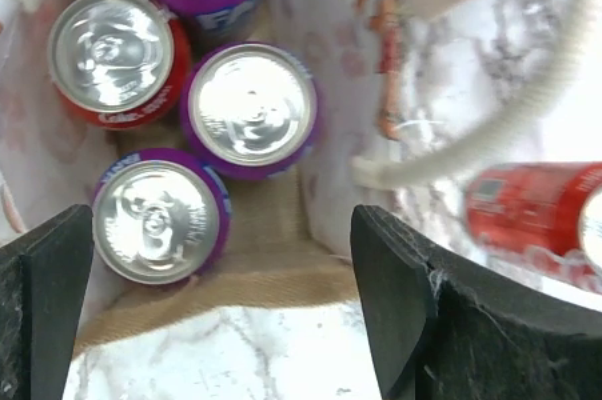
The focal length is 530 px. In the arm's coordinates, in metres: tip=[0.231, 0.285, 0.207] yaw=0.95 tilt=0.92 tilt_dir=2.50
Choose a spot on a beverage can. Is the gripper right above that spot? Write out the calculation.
Beverage can: at (162, 211)
Where the gripper would land: (222, 200)
Error right in the picture ≈ -0.026 m
Error up in the picture ≈ -0.005 m
Picture right, in the arm's axes = (cos(yaw), sin(yaw)) = (cos(0.95), sin(0.95)) = (0.582, 0.813)
Picture up, in the arm's axes = (-sin(yaw), cos(yaw)) = (-0.813, 0.582)
Move = error right · picture right + error up · picture up = -0.026 · (0.582, 0.813) + (-0.005) · (-0.813, 0.582) = (-0.011, -0.024) m
Goal = tip + move = (0.231, 0.285) + (-0.011, -0.024) = (0.220, 0.261) m
Distance to move = √((-0.011)² + (-0.024)²) = 0.026 m
Lined up (within 0.02 m)? 0.026 ≥ 0.02, so no
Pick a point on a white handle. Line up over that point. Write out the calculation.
White handle: at (479, 147)
Where the gripper would land: (222, 200)
Error right in the picture ≈ 0.072 m
Error up in the picture ≈ 0.018 m
Picture right, in the arm's axes = (cos(yaw), sin(yaw)) = (cos(0.95), sin(0.95)) = (0.582, 0.813)
Picture up, in the arm's axes = (-sin(yaw), cos(yaw)) = (-0.813, 0.582)
Move = error right · picture right + error up · picture up = 0.072 · (0.582, 0.813) + 0.018 · (-0.813, 0.582) = (0.027, 0.069) m
Goal = tip + move = (0.231, 0.285) + (0.027, 0.069) = (0.258, 0.354) m
Distance to move = √(0.027² + 0.069²) = 0.074 m
Lined up before the move (within 0.02 m)? 0.074 ≥ 0.02, so no
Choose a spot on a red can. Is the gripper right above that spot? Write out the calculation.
Red can: at (586, 224)
Where the gripper would land: (222, 200)
Error right in the picture ≈ 0.164 m
Error up in the picture ≈ -0.013 m
Picture right, in the arm's axes = (cos(yaw), sin(yaw)) = (cos(0.95), sin(0.95)) = (0.582, 0.813)
Picture up, in the arm's axes = (-sin(yaw), cos(yaw)) = (-0.813, 0.582)
Move = error right · picture right + error up · picture up = 0.164 · (0.582, 0.813) + (-0.013) · (-0.813, 0.582) = (0.106, 0.126) m
Goal = tip + move = (0.231, 0.285) + (0.106, 0.126) = (0.337, 0.411) m
Distance to move = √(0.106² + 0.126²) = 0.165 m
Lined up (within 0.02 m)? 0.165 ≥ 0.02, so no
